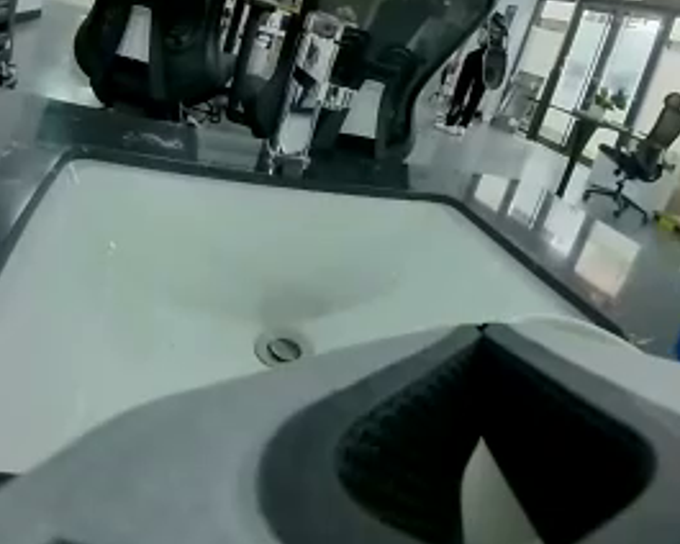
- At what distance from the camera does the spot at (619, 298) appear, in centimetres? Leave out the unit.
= 34.9
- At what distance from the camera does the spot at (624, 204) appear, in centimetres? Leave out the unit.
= 296.5
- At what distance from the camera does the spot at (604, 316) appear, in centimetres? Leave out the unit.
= 31.3
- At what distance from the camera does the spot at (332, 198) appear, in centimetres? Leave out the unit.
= 43.8
